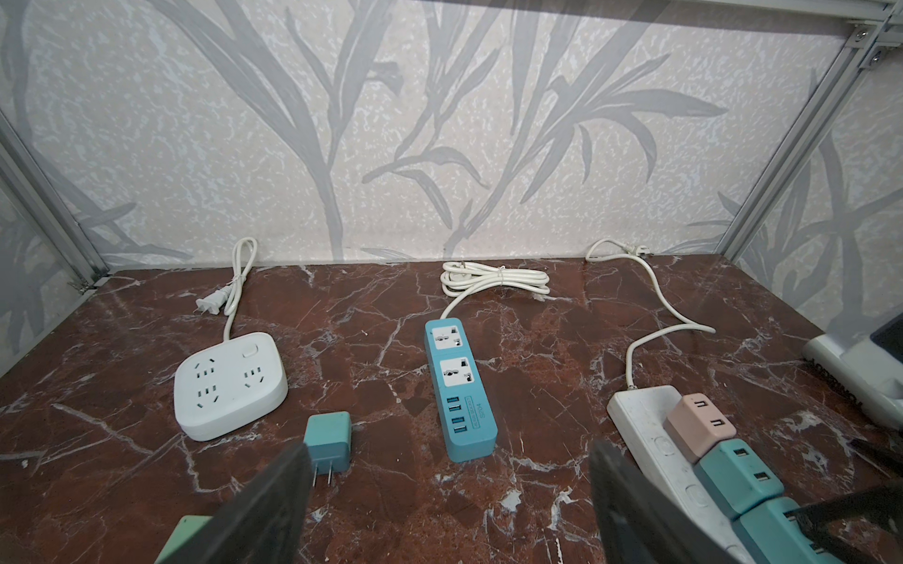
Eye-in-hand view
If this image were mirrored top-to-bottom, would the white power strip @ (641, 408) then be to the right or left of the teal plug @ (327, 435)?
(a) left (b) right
(b)
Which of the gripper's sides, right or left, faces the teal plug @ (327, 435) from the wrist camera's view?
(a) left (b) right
(a)
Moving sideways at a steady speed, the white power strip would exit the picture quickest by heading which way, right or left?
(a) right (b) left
(a)
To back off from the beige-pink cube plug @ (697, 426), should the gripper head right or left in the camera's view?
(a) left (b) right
(a)
